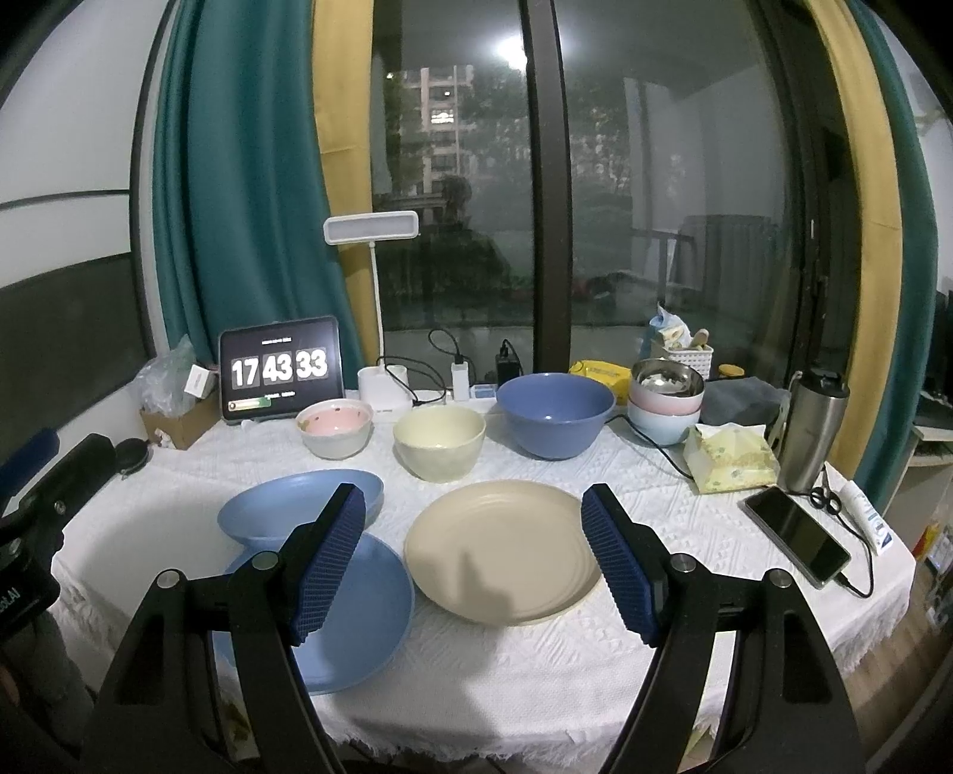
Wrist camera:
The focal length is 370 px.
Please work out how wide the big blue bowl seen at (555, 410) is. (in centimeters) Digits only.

14.0

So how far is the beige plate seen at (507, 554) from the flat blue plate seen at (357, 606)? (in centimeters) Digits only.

15.5

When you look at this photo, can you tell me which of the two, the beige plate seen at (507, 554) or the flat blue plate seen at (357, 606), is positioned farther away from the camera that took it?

beige plate

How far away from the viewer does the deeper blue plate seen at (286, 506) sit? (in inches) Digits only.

15.8

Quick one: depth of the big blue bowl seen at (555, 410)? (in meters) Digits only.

0.562

